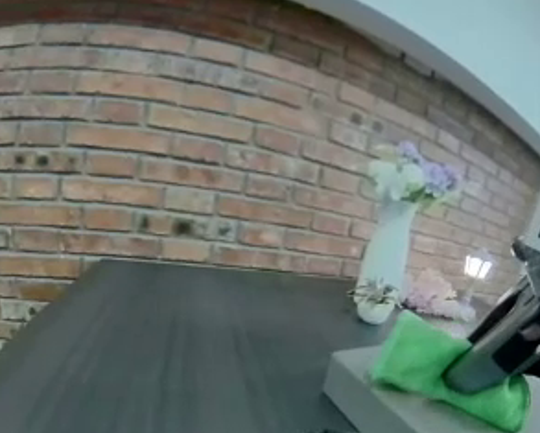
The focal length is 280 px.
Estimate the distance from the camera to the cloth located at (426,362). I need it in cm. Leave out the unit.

17.0

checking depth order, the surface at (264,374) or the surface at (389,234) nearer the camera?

surface at (264,374)

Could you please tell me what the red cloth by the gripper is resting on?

The cloth by the gripper is actually green, and it is resting on a pale grey, box-like object.

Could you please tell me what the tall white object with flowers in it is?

It is a vase.

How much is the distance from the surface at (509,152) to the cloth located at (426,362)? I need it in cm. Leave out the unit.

116.6

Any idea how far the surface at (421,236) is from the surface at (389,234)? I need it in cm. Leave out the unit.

38.7

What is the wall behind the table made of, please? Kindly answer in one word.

Brick

